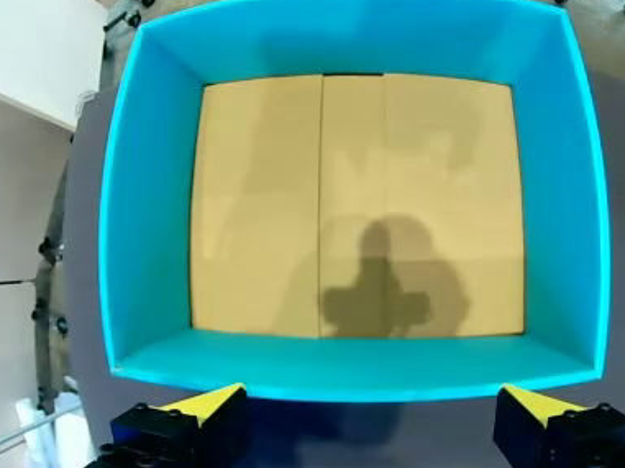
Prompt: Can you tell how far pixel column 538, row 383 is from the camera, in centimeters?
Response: Pixel column 538, row 383 sits about 17.5cm away.

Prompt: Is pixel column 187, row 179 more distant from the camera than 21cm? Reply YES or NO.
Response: YES

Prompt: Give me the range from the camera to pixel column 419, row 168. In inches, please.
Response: 13.1in.

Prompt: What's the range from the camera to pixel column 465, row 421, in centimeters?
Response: Around 30.7cm.

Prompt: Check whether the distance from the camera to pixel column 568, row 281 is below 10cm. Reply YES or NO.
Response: NO

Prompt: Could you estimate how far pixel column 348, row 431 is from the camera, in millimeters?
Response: I'd say 329mm.

